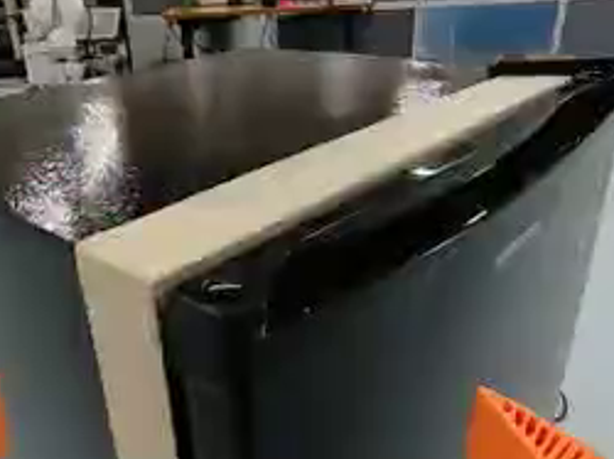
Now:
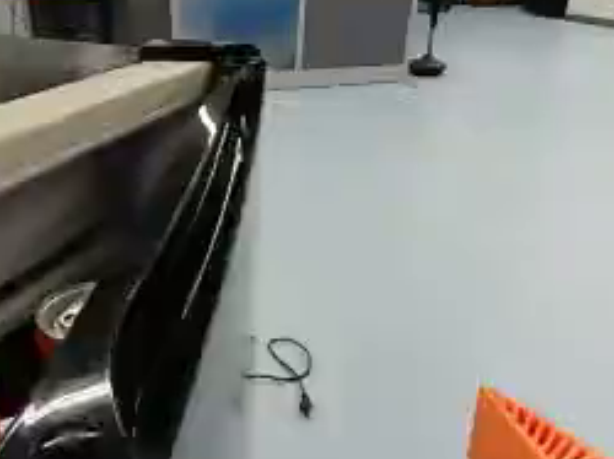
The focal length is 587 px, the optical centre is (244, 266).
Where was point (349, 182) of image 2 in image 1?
[612, 211]
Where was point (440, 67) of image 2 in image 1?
out of view
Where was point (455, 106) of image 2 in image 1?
out of view
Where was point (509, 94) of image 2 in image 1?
out of view
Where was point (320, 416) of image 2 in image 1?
out of view
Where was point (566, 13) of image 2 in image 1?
out of view
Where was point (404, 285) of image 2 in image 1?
out of view
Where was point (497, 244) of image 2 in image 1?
out of view
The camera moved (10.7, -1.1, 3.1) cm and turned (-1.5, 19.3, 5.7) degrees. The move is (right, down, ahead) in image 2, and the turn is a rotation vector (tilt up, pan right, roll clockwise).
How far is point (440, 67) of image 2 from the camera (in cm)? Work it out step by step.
Same point in image 1: out of view, so can't triangulate
Estimated depth ≈ 443.3 cm
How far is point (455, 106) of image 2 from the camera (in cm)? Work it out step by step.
Same point in image 1: out of view, so can't triangulate
Estimated depth ≈ 368.3 cm
